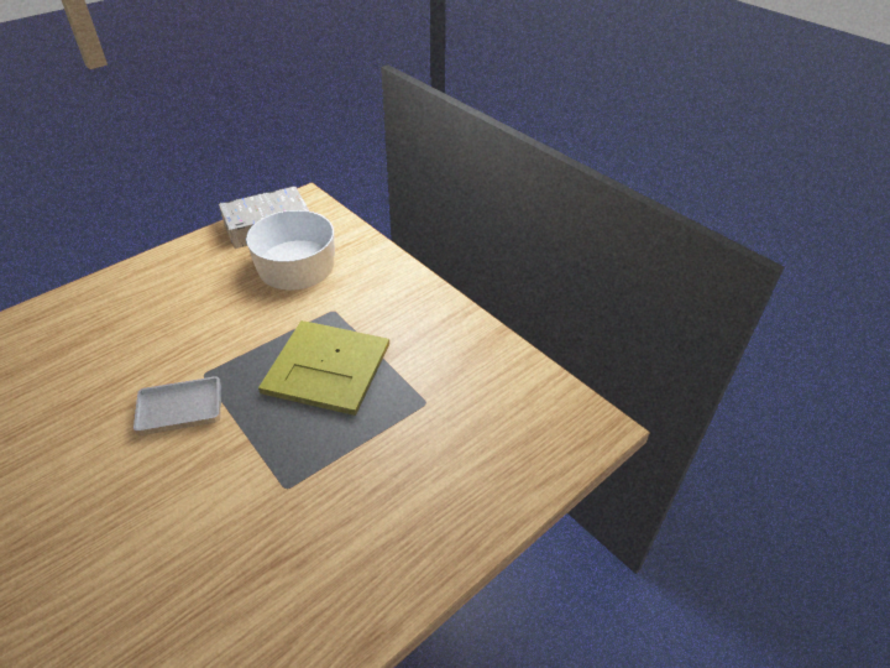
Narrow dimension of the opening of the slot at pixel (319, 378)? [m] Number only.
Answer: 0.037
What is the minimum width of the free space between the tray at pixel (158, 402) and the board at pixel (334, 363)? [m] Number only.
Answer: 0.059
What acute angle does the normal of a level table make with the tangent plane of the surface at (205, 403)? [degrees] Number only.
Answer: 90
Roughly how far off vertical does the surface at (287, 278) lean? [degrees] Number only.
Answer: 7
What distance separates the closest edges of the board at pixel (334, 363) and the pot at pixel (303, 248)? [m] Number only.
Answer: 0.097
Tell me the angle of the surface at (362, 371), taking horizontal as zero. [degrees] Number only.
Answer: 0
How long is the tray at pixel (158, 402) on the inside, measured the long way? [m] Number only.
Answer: 0.116
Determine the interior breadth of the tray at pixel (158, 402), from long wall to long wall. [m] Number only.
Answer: 0.077
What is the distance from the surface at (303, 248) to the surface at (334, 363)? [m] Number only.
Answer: 0.331
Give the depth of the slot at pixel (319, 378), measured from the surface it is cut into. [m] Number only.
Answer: 0.005
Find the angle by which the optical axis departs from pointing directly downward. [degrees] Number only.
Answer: 45
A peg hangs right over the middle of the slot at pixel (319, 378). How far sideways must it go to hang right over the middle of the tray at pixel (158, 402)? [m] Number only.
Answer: 0.214
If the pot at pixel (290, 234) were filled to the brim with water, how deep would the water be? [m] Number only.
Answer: 0.067
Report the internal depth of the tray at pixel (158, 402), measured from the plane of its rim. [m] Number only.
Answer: 0.009
